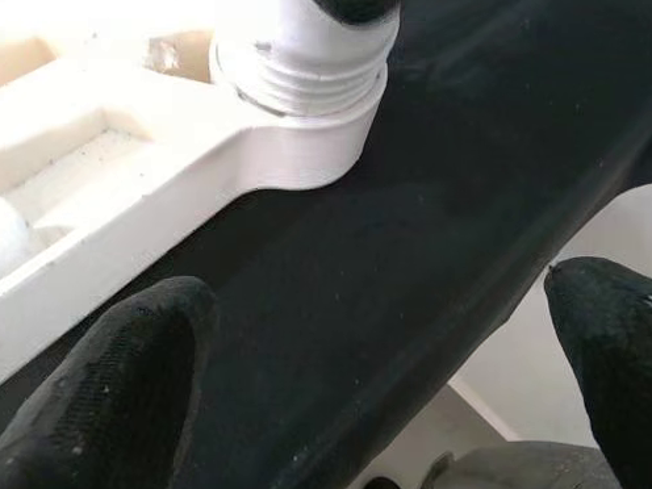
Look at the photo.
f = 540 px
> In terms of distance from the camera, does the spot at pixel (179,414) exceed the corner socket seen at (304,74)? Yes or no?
No
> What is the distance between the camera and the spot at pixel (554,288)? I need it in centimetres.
Around 9.6cm
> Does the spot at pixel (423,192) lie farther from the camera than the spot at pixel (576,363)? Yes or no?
Yes
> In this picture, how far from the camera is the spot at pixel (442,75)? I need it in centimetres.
Around 31.8cm
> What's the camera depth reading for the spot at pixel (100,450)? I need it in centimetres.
Around 6.3cm
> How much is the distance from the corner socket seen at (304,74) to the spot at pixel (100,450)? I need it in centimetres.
Around 16.1cm
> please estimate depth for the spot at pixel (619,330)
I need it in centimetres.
Around 7.6cm
